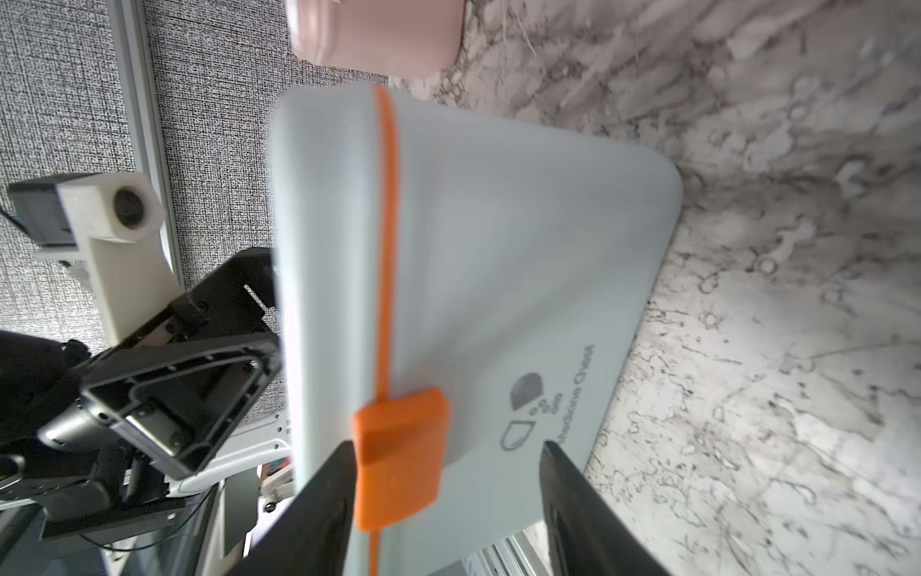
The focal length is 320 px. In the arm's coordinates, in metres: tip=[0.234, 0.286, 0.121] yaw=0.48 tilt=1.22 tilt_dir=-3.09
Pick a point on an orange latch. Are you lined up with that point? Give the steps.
Orange latch: pixel (398, 449)
Going straight down, the gripper lands at: (690, 403)
Offset right in the image: about -0.006 m
Offset up in the image: about 0.004 m
Image right, in the arm's axes = (cos(yaw), sin(yaw)) = (cos(0.48), sin(0.48)) = (0.887, 0.462)
Image up, in the arm's axes = (-sin(yaw), cos(yaw)) = (-0.462, 0.887)
Move = offset right * image right + offset up * image up = -0.006 * (0.887, 0.462) + 0.004 * (-0.462, 0.887) = (-0.007, 0.001) m
Goal = tip + move = (0.234, 0.286) + (-0.007, 0.001) = (0.227, 0.287) m
Length of the move = sqrt((-0.007)^2 + 0.001^2) = 0.007 m
Lined up (within 0.02 m)? 0.007 < 0.02, so yes
